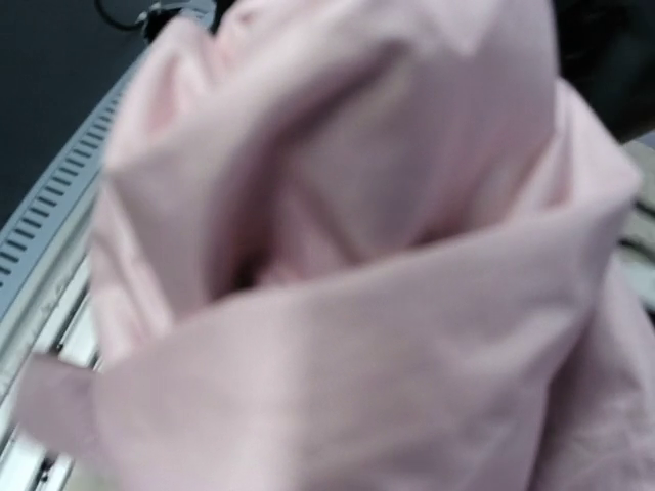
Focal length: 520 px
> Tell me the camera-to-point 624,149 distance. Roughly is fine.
Maybe 63 cm.
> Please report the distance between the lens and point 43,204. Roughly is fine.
Somewhere near 38 cm.
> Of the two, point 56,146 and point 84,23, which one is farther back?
The more distant is point 84,23.
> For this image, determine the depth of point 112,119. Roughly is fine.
Roughly 43 cm.
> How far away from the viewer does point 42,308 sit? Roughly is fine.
Depth: 34 cm.
